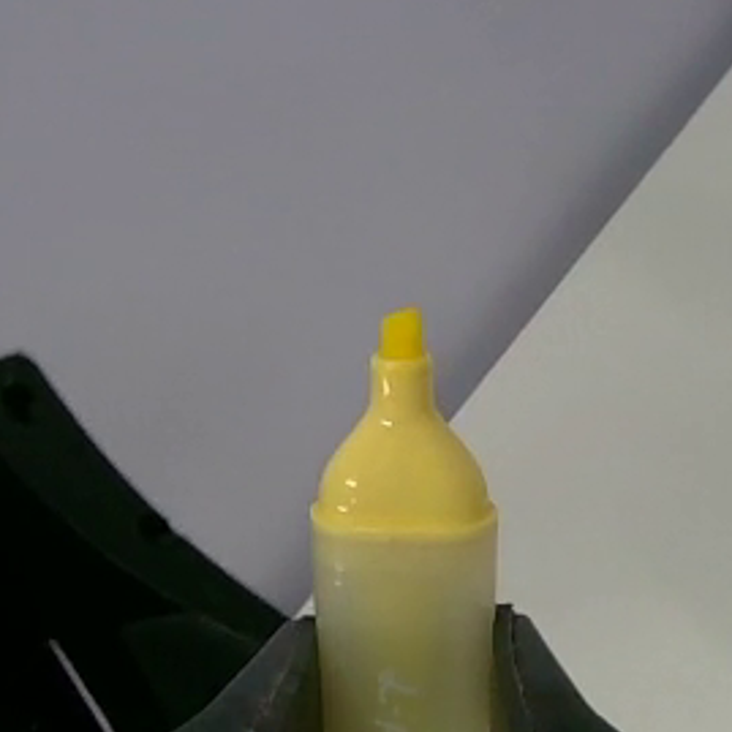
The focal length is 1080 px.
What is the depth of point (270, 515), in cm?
62.2
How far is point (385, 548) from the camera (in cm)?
13.3
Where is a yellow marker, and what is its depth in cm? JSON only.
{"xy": [404, 518], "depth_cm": 13.3}
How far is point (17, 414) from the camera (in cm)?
18.5
